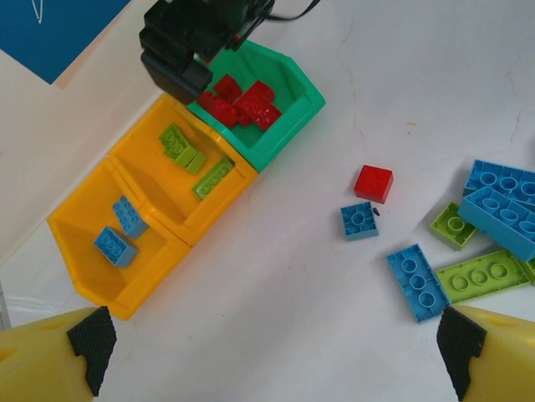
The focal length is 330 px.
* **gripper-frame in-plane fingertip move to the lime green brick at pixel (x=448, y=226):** Right by 16.1 centimetres, down by 7.8 centimetres.
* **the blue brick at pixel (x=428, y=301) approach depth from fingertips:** 15.0 centimetres.
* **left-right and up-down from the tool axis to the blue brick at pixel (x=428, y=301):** Right by 13.7 centimetres, down by 13.0 centimetres.
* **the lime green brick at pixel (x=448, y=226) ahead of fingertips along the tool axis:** 19.0 centimetres.
